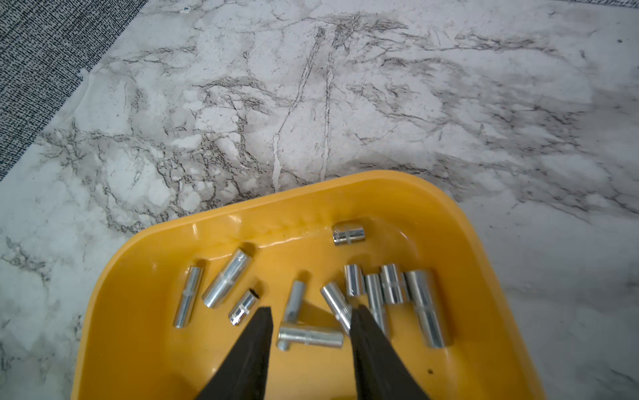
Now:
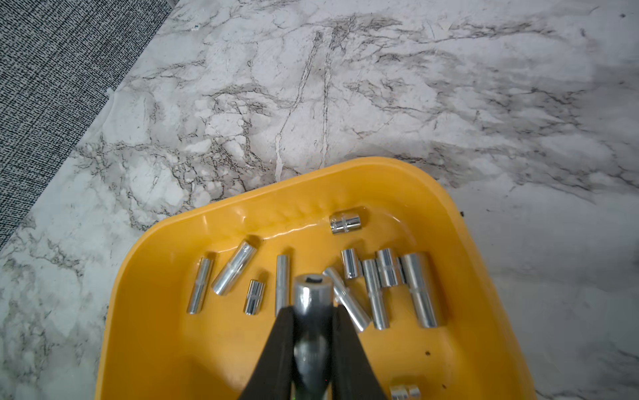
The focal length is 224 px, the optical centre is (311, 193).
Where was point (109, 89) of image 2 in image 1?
[83, 69]
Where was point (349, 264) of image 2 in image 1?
[352, 280]
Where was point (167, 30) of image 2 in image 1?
[153, 9]
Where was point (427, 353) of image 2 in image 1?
[430, 371]
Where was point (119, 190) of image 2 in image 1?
[94, 184]
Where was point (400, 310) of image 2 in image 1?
[403, 327]
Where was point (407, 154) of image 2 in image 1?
[411, 165]
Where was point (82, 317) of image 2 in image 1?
[48, 327]
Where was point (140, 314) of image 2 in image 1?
[120, 331]
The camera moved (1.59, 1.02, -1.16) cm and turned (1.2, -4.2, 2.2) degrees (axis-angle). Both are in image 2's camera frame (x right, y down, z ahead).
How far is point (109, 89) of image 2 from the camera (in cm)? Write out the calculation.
In image 1: (83, 69)
Lens distortion: small, but non-square pixels can throw off triangulation
Depth by eye ≈ 39.2 cm
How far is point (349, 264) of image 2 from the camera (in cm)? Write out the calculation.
In image 1: (352, 280)
Lens distortion: small
Without the rotation = (352, 280) rotated by (-1.2, 4.2, -2.2) degrees = (373, 285)
Parallax in x = 373 − 349 = 24 px
Pixels from centre = 373 − 311 = 62 px
Depth = (focal length × move right − pixels from centre × move ahead) / parallax = (224 × 1.59 − 62 × (-1.16)) / 24 = (356.16 − (-71.92)) / 24 = 428.08 / 24 = 17.8 cm
